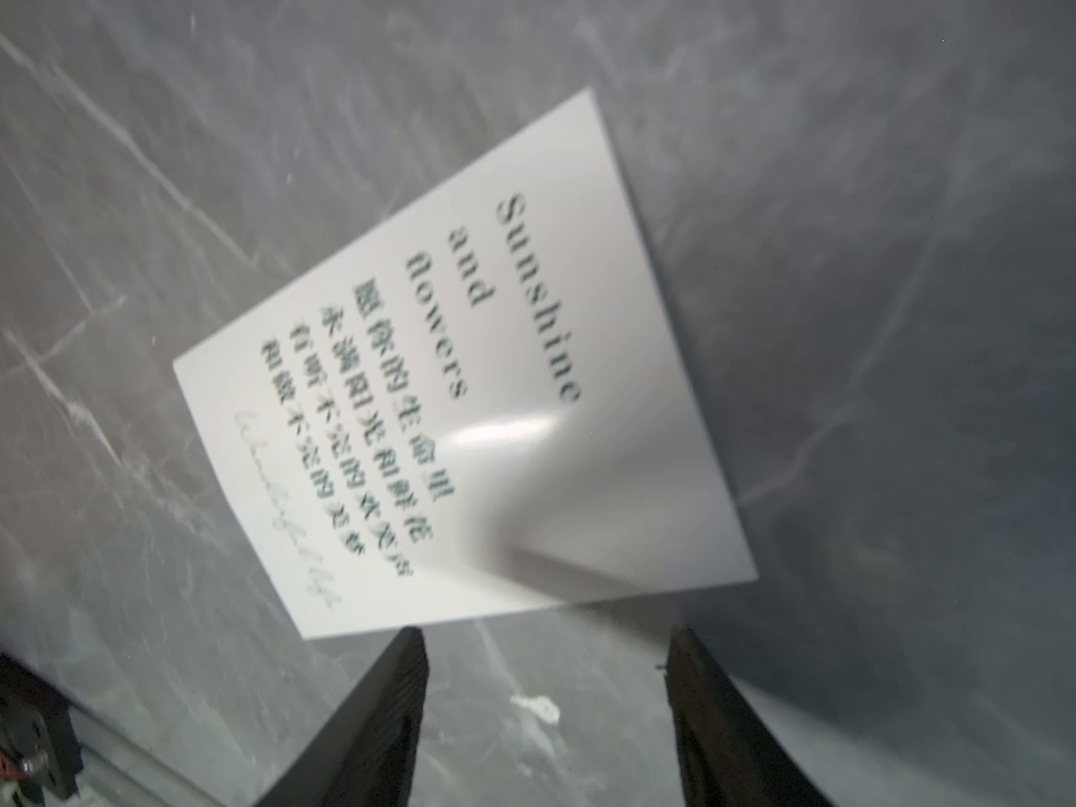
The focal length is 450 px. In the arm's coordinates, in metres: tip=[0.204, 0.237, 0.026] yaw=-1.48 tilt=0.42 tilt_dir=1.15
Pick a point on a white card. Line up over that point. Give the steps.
White card: at (447, 418)
Going straight down, the gripper lands at: (571, 600)
Error right in the image ≈ -0.032 m
Error up in the image ≈ 0.040 m
Image right, in the arm's axes = (cos(yaw), sin(yaw)) = (cos(-1.48), sin(-1.48)) = (0.091, -0.996)
Image up, in the arm's axes = (-sin(yaw), cos(yaw)) = (0.996, 0.091)
Move = error right × image right + error up × image up = -0.032 × (0.091, -0.996) + 0.040 × (0.996, 0.091) = (0.037, 0.036) m
Target = tip + move = (0.204, 0.237) + (0.037, 0.036) = (0.241, 0.273) m
Length of the move = √(0.037² + 0.036²) = 0.052 m
Lined up already (within 0.02 m)? 0.052 ≥ 0.02, so no
